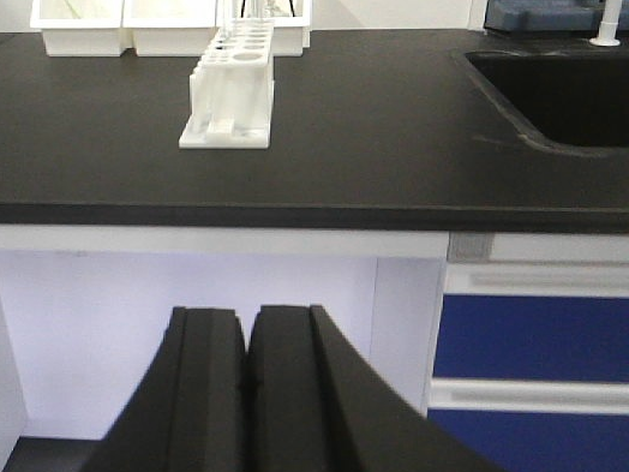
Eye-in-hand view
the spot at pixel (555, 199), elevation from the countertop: 0.00 meters
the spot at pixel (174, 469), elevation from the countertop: 0.19 meters
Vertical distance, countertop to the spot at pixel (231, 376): 0.18 meters
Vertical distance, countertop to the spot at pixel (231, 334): 0.18 meters
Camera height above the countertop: 0.26 meters
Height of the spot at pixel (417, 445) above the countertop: 0.19 meters
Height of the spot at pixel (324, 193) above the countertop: 0.00 meters
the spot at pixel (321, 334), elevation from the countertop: 0.18 meters
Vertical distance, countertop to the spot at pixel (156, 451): 0.19 meters
